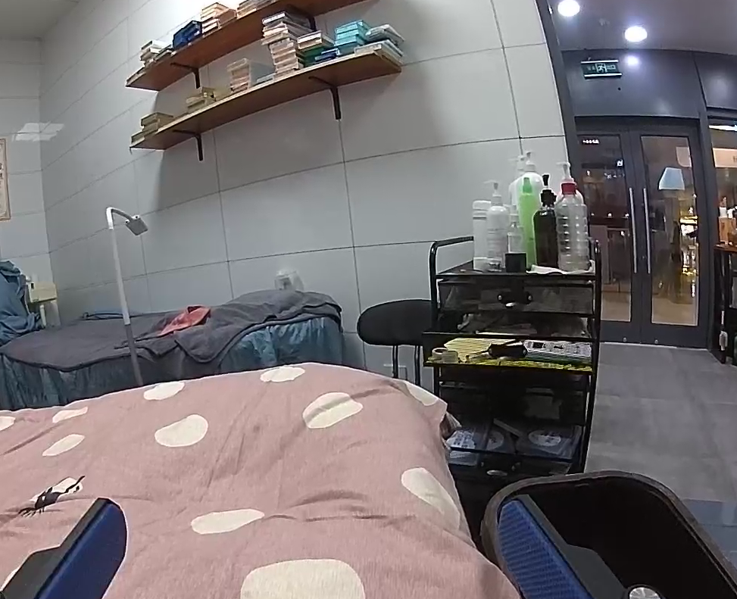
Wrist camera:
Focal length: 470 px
So how far away from us is the spot at pixel (672, 212) in this picture? 3.64 metres
Camera-to-black bin at (655, 540) range? 0.37 metres
Need to know the nearer one: the spot at pixel (698, 248) or the spot at pixel (87, 57). The spot at pixel (87, 57)
Depth of the spot at pixel (145, 495) from the viewer? 0.40 metres
